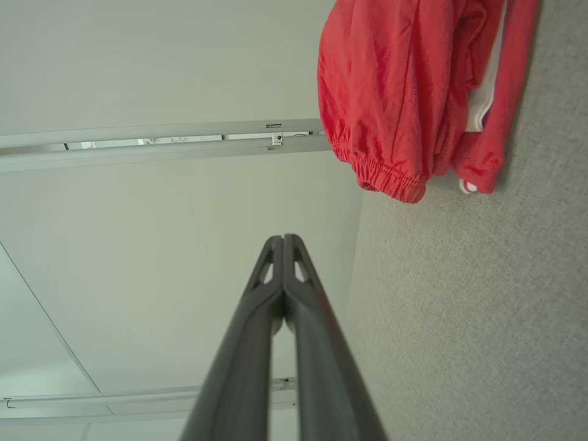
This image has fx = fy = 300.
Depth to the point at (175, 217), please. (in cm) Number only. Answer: 76.2
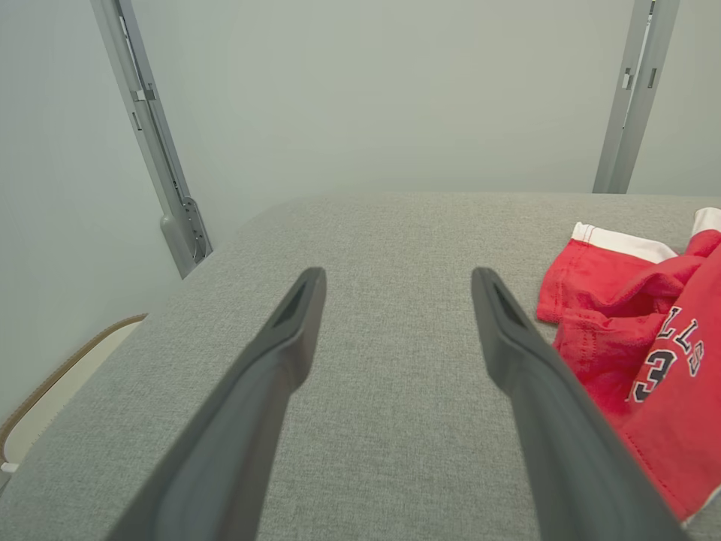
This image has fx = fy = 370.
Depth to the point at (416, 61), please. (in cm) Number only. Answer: 68.5
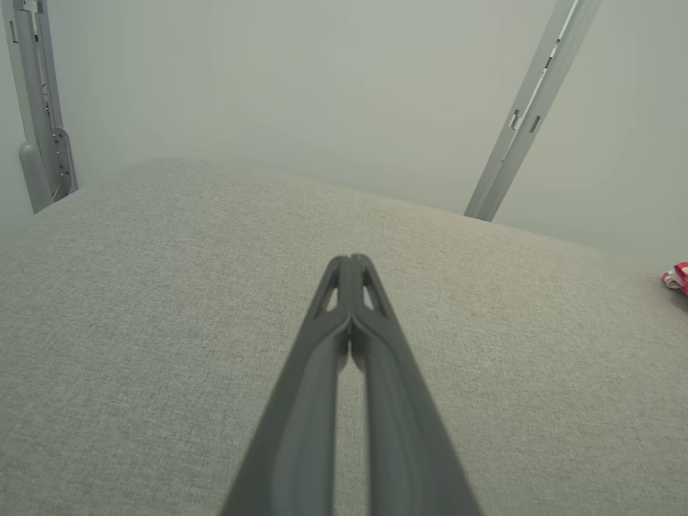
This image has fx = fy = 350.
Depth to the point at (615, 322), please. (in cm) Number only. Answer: 35.6
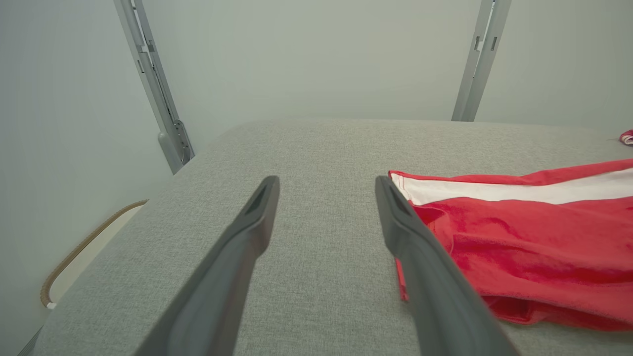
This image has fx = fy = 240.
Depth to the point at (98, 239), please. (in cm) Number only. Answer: 54.0
